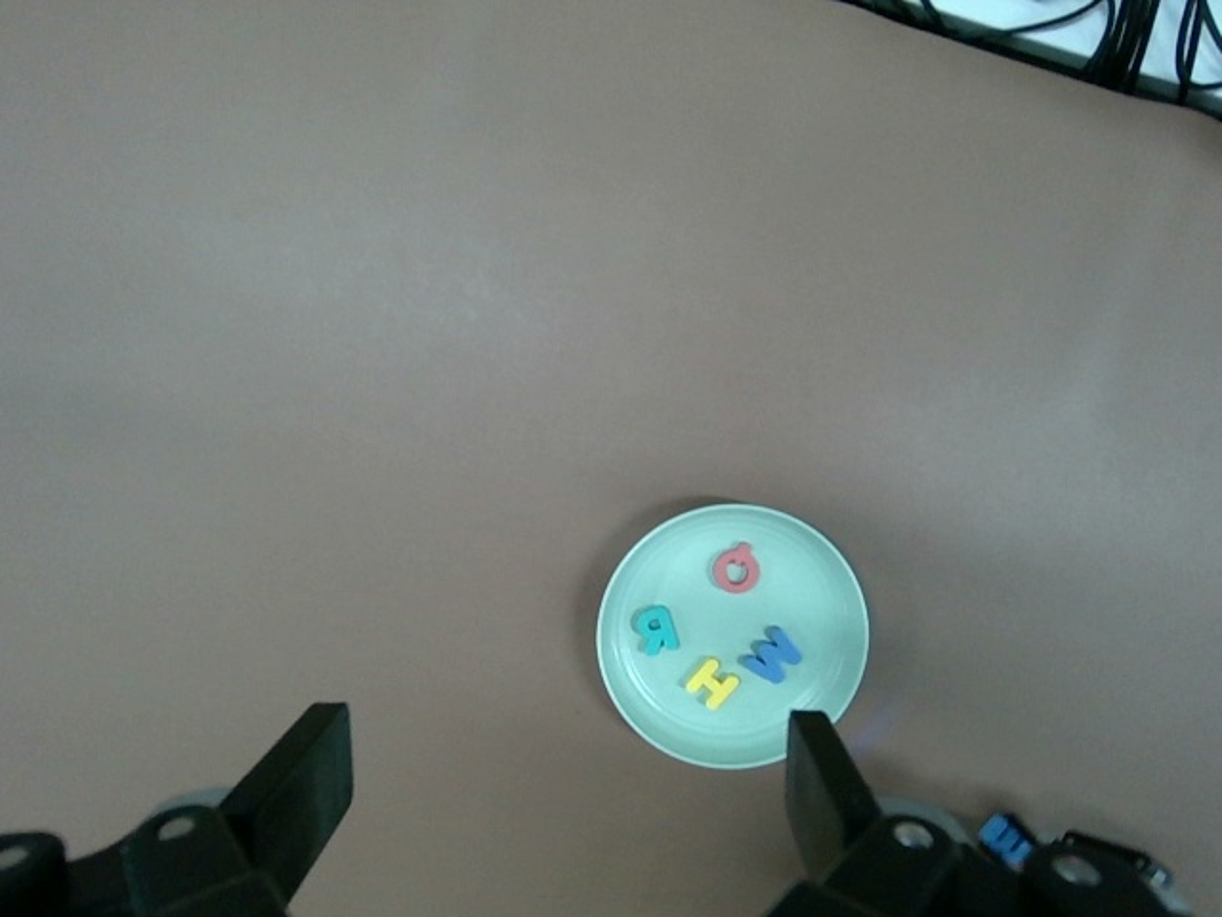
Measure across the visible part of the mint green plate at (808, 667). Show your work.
Real span ≈ 19.7 cm
Edge pixels: (622, 711), (841, 557)
Span in the image = √((841 - 622)² + (711 - 557)²) = 268 px
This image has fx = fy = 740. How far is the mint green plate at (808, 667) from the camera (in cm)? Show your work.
Depth = focal length × real span / span in the image = 740 × 19.7 / 268 = 54.4 cm
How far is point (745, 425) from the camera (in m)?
0.551
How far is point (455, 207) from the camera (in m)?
0.534
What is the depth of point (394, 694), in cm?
57.1
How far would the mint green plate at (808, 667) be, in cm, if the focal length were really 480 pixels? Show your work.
Depth = focal length × real span / span in the image = 480 × 19.7 / 268 = 35.3 cm
